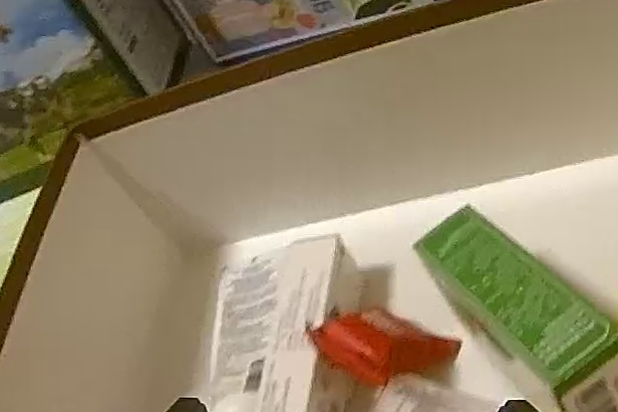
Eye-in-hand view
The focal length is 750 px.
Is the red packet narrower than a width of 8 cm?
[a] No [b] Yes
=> [b]
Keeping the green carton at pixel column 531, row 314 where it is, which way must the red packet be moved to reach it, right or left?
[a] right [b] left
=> [a]
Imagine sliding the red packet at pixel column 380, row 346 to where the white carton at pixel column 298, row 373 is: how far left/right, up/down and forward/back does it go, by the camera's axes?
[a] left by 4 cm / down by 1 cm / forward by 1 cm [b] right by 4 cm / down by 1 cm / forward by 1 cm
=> [a]
